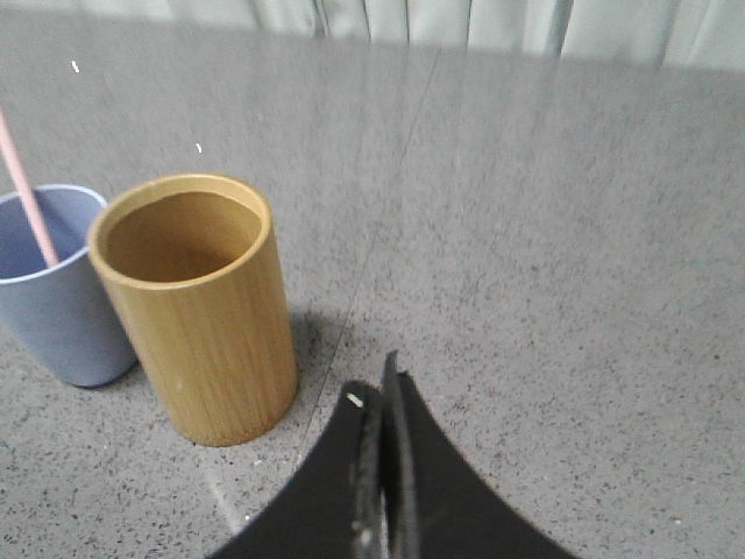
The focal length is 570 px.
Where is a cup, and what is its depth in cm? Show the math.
Pixel: (184, 256)
Opposite edges: (154, 180), (273, 424)
Span in the image = sqrt((273 - 154)**2 + (424 - 180)**2) = 271 px
True span ~ 14.9 cm
Depth = focal length * true span / span in the image = 570 * 14.9 / 271 = 31.3 cm
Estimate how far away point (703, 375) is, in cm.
35.5
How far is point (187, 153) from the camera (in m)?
0.544
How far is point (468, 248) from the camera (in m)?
0.443
